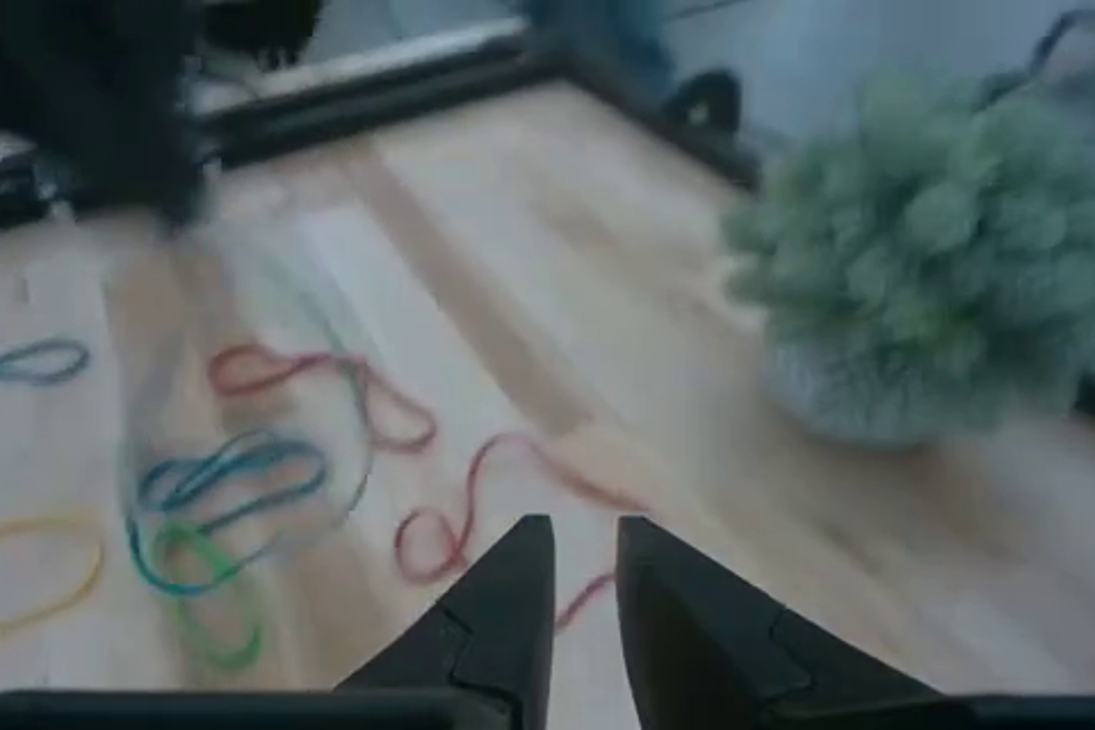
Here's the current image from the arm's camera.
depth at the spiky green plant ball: 24 cm.
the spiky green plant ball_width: 13 cm.
